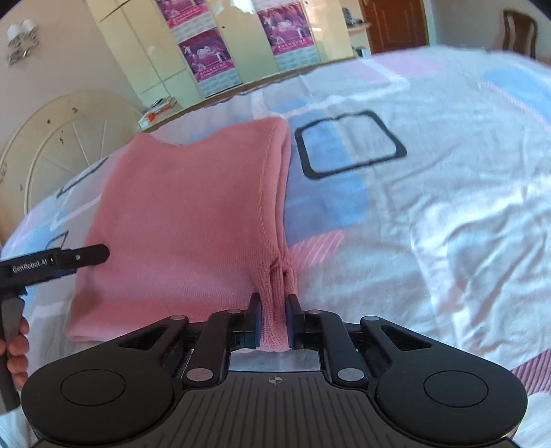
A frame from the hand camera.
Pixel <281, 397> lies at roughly 5 cm from the camera.
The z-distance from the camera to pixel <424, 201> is 18 cm.
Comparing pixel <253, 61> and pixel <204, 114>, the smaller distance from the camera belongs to pixel <204, 114>.
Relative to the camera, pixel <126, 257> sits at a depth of 19 cm.
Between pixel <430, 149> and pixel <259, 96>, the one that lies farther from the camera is pixel <259, 96>.
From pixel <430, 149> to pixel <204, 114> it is 42 cm.
